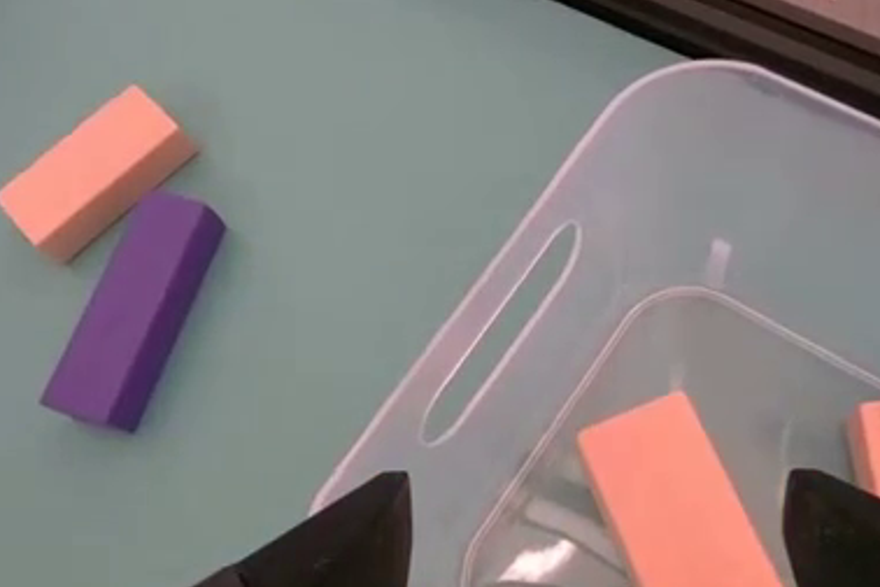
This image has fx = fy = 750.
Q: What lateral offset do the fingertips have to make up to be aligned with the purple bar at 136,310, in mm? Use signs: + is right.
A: -128
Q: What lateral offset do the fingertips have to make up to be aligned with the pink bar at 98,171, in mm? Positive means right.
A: -151
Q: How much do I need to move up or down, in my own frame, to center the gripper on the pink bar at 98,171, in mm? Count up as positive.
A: 31
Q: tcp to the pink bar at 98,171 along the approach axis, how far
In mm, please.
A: 159
